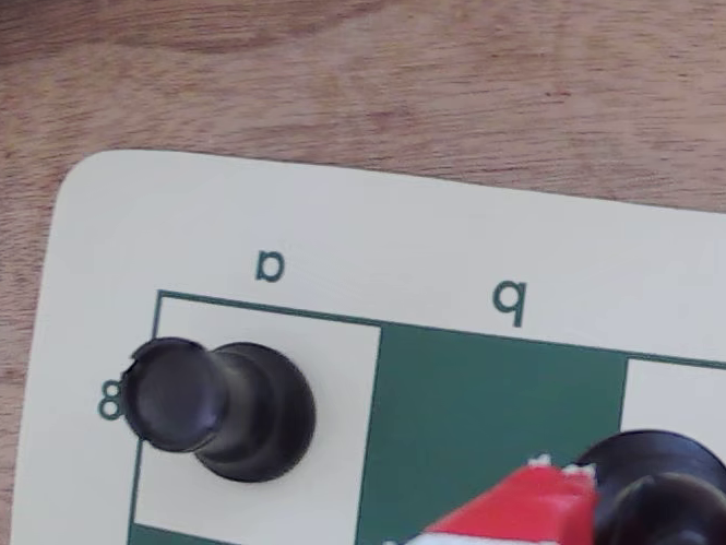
Report the depth value at pixel (82, 218).
Answer: About 21.9 cm
What's the z-distance of the green-and-cream board at pixel (659, 247) from the camera?
Answer: About 19.5 cm
Tell me the distance from the viewpoint to pixel (266, 227).
Answer: About 21.1 cm
How far into the scene is pixel (705, 332), counting from the camera?
Answer: About 19.1 cm
How far away from the viewer does pixel (166, 247) sit?
Answer: About 21.5 cm
Distance of pixel (574, 227) from the lens?
Answer: About 19.9 cm
